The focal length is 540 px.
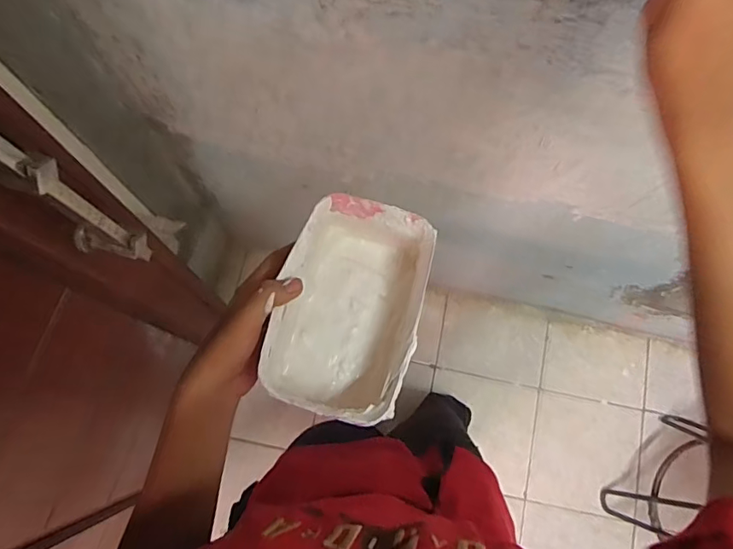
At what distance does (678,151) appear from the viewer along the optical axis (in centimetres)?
35.8

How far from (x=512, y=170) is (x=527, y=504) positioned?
102.2 cm

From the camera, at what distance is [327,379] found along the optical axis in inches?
18.91

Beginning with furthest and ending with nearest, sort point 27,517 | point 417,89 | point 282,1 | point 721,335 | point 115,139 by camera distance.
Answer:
point 115,139, point 27,517, point 417,89, point 282,1, point 721,335

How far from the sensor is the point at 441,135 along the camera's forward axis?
763mm

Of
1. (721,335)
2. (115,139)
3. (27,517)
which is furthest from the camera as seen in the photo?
(115,139)

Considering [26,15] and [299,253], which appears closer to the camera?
[299,253]

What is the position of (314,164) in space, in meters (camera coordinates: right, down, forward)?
(-0.091, -0.191, 0.935)

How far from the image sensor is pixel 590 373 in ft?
5.014

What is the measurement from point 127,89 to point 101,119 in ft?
0.199

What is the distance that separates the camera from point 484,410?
1.482m

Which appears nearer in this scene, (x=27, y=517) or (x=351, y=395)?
(x=351, y=395)

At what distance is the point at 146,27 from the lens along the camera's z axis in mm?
673

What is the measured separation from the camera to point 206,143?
947 millimetres

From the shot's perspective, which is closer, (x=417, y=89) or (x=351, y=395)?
(x=351, y=395)

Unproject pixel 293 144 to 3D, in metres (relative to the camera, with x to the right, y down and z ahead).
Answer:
(-0.120, -0.215, 0.887)

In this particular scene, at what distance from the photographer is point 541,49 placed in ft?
1.822

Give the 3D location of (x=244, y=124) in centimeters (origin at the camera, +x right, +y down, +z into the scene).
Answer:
(-19.6, -24.0, 86.0)

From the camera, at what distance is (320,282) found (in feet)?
1.670

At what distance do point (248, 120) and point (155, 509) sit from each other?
59.1 centimetres

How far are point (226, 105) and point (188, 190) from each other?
1.341ft

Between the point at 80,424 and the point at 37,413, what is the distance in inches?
3.68

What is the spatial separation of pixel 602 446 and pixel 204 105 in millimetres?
1332
